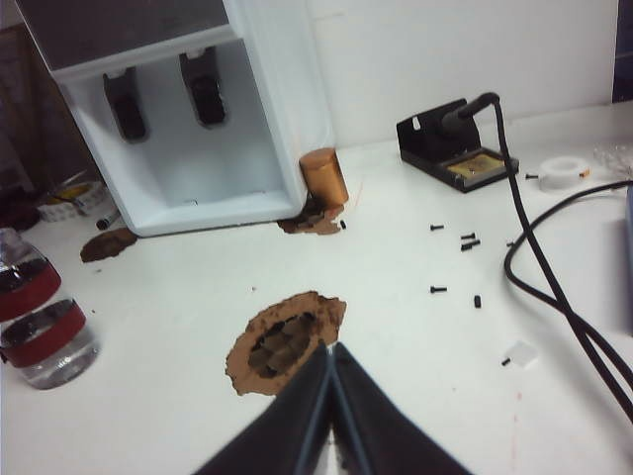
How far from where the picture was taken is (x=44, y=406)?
0.366 meters

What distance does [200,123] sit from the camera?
0.512 metres

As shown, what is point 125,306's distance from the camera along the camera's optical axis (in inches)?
18.58

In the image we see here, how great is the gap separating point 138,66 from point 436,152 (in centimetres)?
37.2

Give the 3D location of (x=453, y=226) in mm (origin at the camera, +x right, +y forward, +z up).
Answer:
(134, 459, 11)

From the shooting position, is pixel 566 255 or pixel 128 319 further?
pixel 128 319

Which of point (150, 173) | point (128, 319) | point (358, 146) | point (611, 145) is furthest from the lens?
point (358, 146)

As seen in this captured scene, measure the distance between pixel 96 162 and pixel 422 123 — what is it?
1.356ft

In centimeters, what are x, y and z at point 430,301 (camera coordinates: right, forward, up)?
(8.8, 36.5, -5.3)

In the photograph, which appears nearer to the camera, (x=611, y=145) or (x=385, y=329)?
(x=385, y=329)

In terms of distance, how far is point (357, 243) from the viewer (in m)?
0.472

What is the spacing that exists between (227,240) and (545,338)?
0.367 meters

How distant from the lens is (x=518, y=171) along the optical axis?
0.528 m

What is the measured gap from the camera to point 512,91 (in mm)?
682

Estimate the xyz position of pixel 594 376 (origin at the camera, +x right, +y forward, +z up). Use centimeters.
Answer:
(16.4, 27.1, -8.4)

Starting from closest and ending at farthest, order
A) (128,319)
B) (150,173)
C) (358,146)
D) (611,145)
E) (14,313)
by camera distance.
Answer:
(14,313) → (128,319) → (611,145) → (150,173) → (358,146)

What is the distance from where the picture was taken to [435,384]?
294mm

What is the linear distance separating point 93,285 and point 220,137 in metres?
0.232

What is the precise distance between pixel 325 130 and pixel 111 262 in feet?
1.163

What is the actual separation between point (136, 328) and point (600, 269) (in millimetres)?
406

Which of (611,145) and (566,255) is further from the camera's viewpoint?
(611,145)

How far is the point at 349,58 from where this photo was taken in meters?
0.685

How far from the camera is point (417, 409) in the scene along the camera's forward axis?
28.1cm
